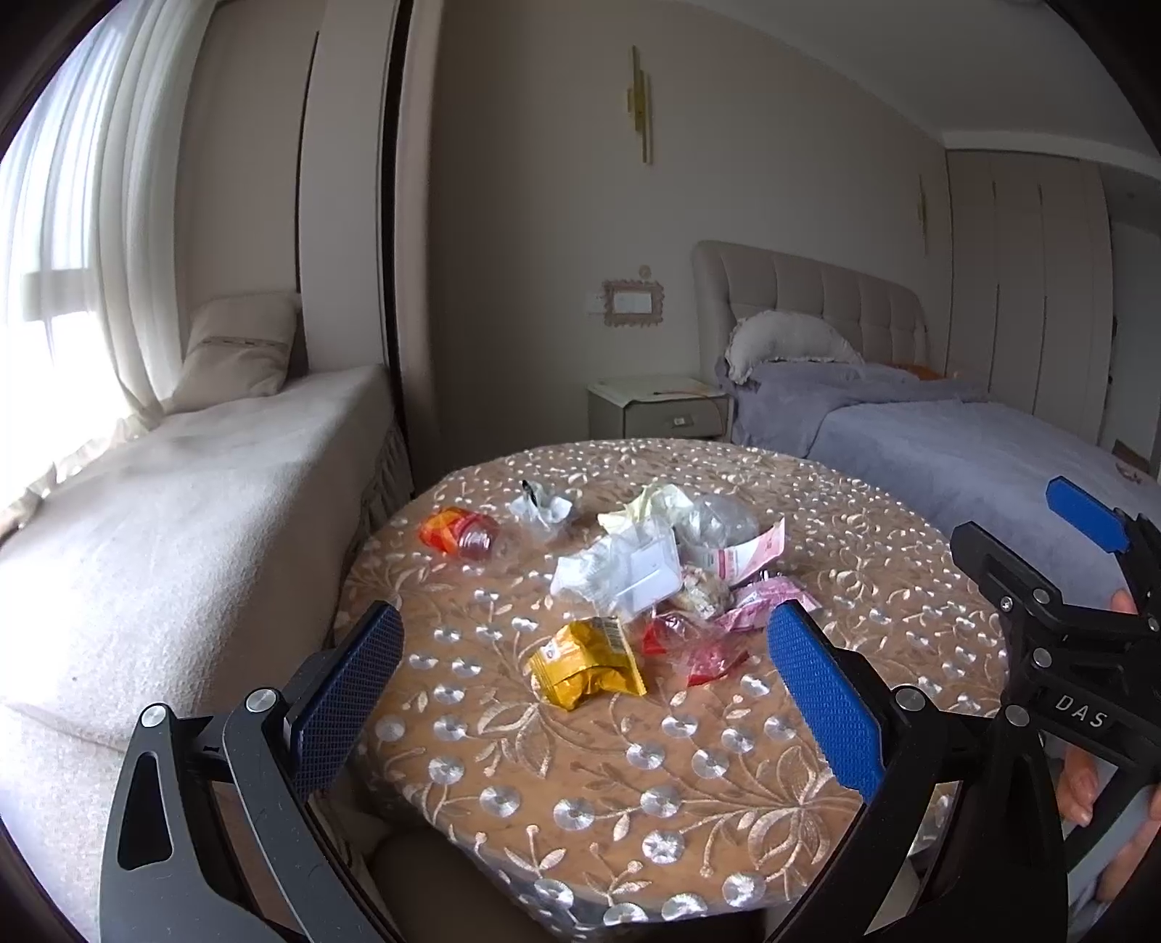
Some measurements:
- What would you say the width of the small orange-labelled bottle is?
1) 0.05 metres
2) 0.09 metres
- 1
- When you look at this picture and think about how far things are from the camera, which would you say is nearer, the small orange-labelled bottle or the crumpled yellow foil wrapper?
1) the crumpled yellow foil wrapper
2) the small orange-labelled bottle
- 1
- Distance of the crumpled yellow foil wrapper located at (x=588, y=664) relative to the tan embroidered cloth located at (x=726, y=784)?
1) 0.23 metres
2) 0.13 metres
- 2
